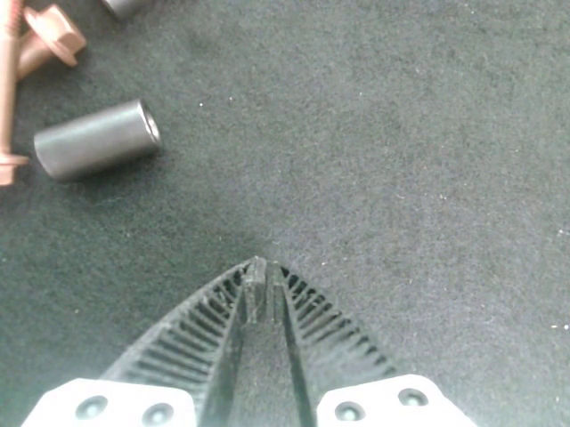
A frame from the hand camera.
(1) At what distance from the camera does the point at (152, 28) appear? Use cm. Just the number.
Solution: 14.7
(2) the depth at the point at (434, 60)? Use cm. Just the number.
Solution: 15.1
(3) Straight-line distance, the point at (524, 320) to the point at (78, 115)? Use cm. Just the number.
Solution: 17.1
(4) Distance of the point at (243, 378) relative to the point at (125, 58)? Use cm. Just the number.
Solution: 11.8
(5) For this image, determine the depth of the point at (168, 108). Use cm. Just the number.
Solution: 14.3
(6) What is the Euclidean distance between the point at (434, 60) and the point at (168, 108)? Use cm. Just the number.
Solution: 9.9
(7) is the camera less than 6 centimeters away from the point at (243, 378)
(yes/no)
Solution: No
